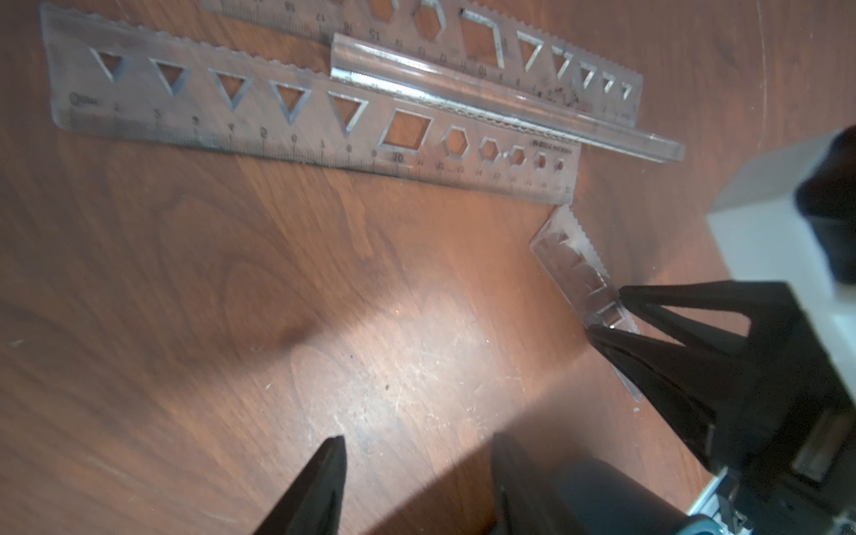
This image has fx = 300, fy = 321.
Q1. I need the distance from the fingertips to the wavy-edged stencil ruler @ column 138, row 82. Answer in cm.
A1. 14.0 cm

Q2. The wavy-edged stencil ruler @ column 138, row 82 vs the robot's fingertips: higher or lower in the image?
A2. higher

